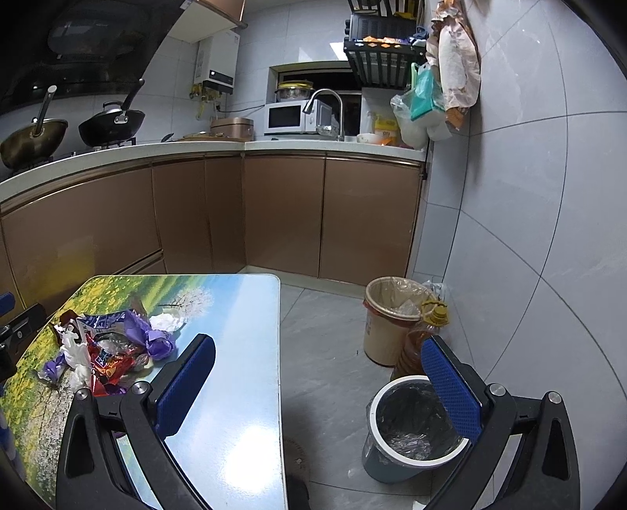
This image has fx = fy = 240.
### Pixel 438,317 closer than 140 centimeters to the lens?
Yes.

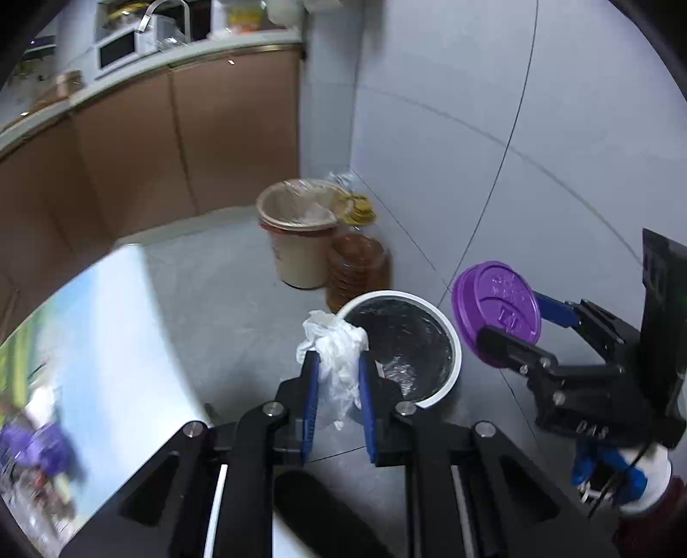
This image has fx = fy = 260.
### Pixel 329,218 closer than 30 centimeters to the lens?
No.

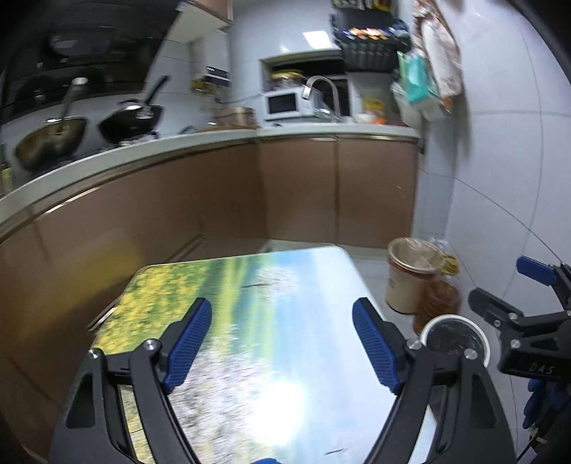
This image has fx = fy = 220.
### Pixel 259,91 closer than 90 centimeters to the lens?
No.

